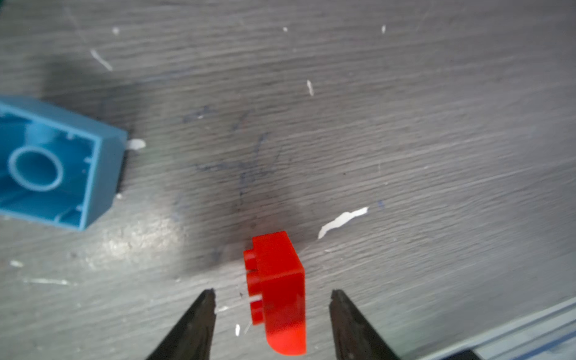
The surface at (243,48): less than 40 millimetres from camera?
No.

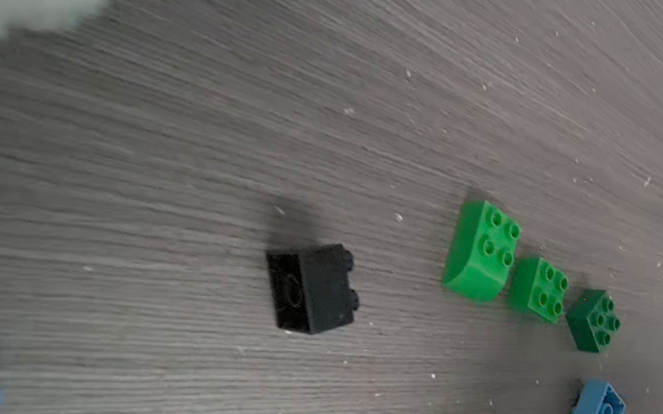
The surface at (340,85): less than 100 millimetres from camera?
No.

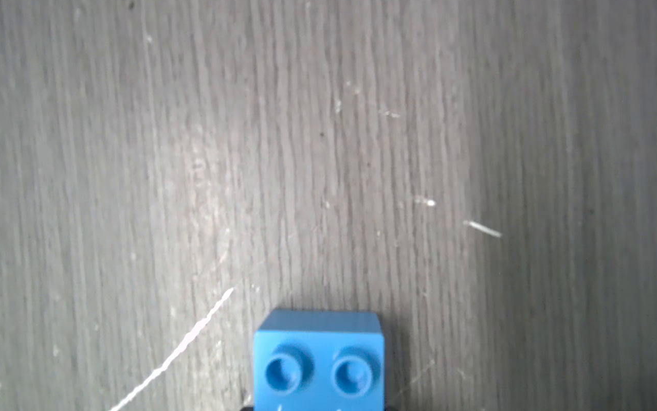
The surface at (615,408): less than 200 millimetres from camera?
Yes.

